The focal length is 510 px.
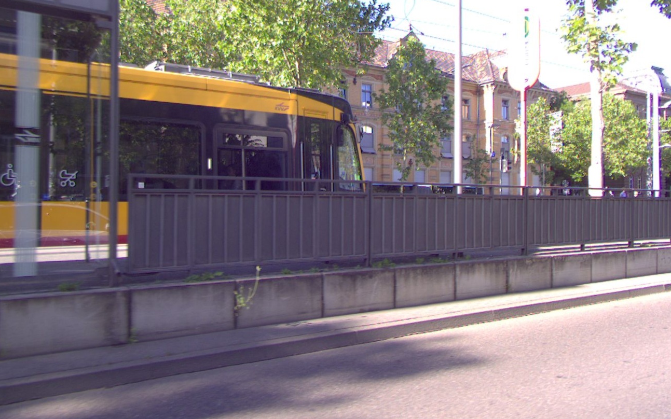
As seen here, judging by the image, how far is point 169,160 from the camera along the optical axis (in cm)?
463

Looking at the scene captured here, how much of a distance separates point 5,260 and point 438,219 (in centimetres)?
487

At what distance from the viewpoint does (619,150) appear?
47.5 meters

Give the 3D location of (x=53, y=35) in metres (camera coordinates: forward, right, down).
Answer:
(5.56, -3.26, -1.93)

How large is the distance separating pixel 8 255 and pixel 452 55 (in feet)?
19.3

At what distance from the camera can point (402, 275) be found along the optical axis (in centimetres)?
608

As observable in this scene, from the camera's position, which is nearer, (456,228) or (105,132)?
(105,132)

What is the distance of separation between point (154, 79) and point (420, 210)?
189 inches

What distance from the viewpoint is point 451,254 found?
6.59 m

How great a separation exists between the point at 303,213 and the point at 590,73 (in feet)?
24.9

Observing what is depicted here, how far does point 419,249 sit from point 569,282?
2.58 m

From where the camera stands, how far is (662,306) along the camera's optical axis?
268 inches

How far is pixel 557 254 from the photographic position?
25.9 ft

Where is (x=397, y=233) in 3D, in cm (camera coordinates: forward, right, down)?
(625, 73, 27)

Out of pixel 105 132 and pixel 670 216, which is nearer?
pixel 105 132

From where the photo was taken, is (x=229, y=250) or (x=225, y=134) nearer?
(x=229, y=250)

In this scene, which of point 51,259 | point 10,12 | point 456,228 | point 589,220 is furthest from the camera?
point 589,220

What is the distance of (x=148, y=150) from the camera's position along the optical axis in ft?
33.9

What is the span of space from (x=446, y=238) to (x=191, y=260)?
3356 mm

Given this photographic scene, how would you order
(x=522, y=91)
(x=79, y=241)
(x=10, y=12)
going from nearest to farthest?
1. (x=10, y=12)
2. (x=79, y=241)
3. (x=522, y=91)

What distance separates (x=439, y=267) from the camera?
6.53 meters

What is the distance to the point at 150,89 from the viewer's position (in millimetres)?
8059

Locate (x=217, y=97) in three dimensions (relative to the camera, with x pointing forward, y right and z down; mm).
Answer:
(8754, -2082, -1897)
